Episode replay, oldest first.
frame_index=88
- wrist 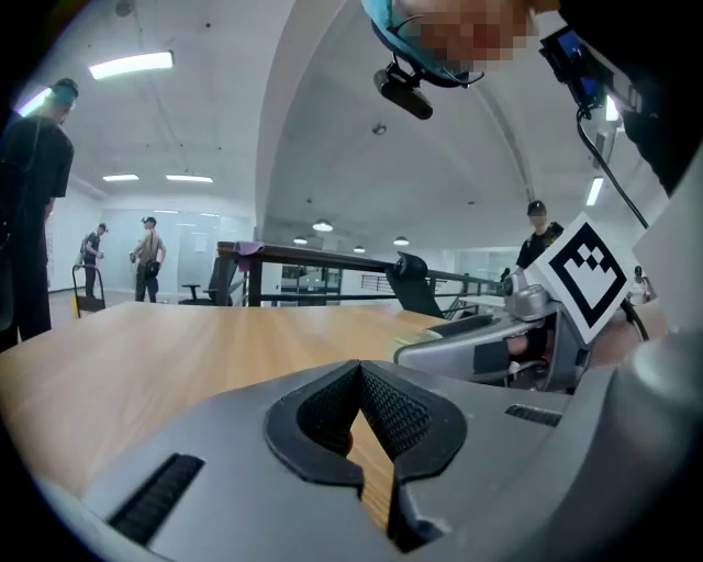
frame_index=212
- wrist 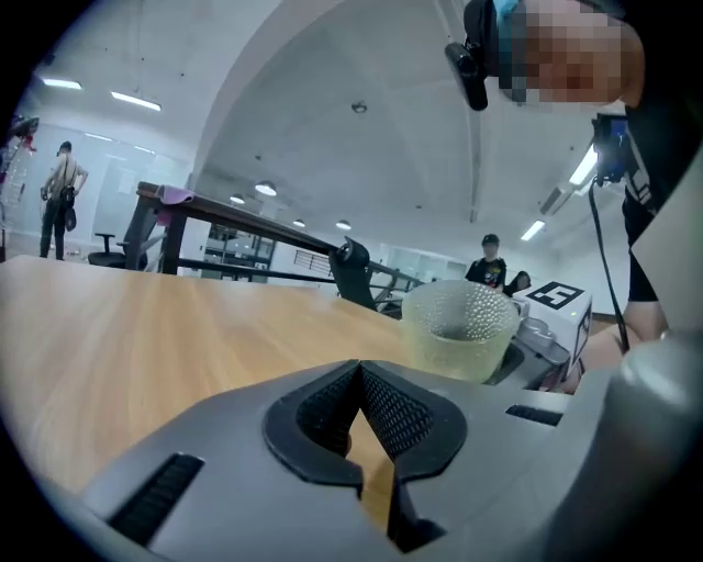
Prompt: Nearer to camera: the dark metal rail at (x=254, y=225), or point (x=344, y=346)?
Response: The nearer one is point (x=344, y=346).

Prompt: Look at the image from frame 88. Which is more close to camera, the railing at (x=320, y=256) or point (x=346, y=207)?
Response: Looks like the railing at (x=320, y=256).

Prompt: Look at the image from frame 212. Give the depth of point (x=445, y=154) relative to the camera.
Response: It's about 2.50 meters away.

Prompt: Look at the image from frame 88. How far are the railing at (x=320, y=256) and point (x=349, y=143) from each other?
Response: Around 3.03 meters.

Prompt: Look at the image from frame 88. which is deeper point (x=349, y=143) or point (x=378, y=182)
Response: Looks like point (x=378, y=182).

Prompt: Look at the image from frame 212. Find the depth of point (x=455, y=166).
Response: Maybe 2.71 meters.

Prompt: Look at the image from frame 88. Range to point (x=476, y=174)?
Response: The camera is 2.89 meters from point (x=476, y=174).

